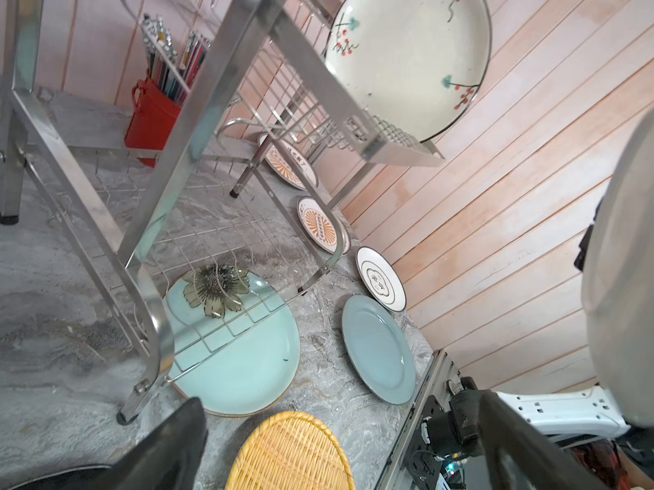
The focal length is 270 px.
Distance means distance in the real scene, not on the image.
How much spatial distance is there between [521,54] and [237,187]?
73.5 centimetres

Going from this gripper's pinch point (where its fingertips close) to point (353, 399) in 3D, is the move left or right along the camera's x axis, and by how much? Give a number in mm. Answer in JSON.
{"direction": "right", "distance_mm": 43}

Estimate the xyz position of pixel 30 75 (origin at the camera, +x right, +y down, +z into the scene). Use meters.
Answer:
(-0.222, -0.119, 0.222)

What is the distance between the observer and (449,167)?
768 millimetres

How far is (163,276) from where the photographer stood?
0.373m

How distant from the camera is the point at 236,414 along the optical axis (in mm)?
311

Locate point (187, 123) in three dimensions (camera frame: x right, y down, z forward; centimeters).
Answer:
(-6.8, -5.6, 14.0)

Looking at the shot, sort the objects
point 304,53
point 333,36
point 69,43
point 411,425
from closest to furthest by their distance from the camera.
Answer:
point 304,53 < point 333,36 < point 69,43 < point 411,425

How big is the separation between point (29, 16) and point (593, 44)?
0.919 m

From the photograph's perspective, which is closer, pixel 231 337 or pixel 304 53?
pixel 304 53

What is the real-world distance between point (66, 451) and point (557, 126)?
96.1cm

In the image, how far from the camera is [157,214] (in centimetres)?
17.1

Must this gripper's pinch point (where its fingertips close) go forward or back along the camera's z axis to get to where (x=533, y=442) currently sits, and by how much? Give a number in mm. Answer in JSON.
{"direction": "back", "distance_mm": 27}

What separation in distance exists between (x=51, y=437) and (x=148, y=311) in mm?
154

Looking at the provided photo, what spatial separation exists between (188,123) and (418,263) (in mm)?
788

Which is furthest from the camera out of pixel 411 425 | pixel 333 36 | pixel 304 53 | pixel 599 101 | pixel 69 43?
pixel 599 101

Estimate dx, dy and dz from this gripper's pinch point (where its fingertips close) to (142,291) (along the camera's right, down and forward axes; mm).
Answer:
(-130, -24, 102)

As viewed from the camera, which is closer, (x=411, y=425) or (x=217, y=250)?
(x=217, y=250)

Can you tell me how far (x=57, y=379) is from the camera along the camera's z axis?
25.4 cm

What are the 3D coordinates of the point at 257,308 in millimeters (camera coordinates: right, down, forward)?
(-106, 93, 429)

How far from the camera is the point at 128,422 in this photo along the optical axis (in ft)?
0.870

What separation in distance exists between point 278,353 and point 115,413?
0.624 ft

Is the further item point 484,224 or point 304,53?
point 484,224

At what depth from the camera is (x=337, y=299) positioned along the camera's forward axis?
1.956 ft

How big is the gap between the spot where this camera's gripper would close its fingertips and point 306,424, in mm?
321

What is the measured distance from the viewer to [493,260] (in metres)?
0.728

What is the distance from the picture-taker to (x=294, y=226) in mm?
566
